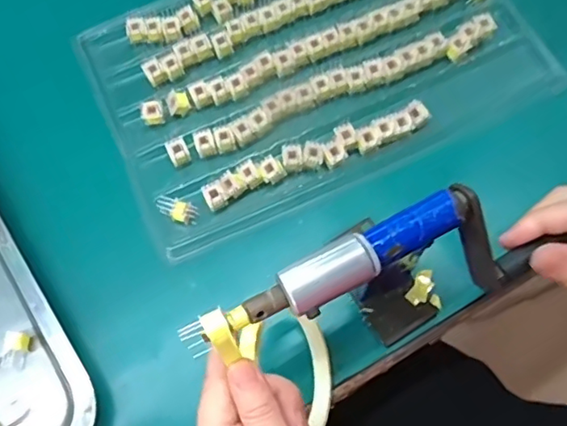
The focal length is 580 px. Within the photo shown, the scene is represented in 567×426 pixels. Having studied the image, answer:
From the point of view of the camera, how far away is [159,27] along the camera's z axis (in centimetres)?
45.6

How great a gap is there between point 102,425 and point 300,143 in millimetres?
237

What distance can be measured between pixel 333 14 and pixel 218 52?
99 millimetres

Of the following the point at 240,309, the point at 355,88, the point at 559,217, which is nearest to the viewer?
the point at 240,309

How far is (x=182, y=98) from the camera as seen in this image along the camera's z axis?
0.43 m

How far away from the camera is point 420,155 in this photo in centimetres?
44.0

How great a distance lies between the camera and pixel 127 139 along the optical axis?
1.431 ft

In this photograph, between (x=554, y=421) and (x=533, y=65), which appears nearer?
(x=533, y=65)

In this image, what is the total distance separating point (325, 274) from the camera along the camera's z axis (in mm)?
274

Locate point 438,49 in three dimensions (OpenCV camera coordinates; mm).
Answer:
(115, -121, 442)

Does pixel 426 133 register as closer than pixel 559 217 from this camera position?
No

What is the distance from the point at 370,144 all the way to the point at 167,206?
0.15 meters

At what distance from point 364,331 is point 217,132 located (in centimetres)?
17.5

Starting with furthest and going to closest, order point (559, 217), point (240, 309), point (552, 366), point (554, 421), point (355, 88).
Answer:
point (552, 366) > point (554, 421) > point (355, 88) > point (559, 217) > point (240, 309)

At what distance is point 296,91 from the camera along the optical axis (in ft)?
1.42

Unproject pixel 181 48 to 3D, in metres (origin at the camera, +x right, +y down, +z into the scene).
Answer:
(-0.079, -0.126, 0.447)

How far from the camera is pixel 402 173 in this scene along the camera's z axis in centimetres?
44.3

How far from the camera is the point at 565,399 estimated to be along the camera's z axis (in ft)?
2.63

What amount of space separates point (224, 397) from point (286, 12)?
302mm

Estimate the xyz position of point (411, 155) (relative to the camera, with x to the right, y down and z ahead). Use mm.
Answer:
(95, -43, 438)

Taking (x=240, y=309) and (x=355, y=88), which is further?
(x=355, y=88)

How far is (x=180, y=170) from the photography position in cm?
43.3

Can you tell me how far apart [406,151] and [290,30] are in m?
0.14
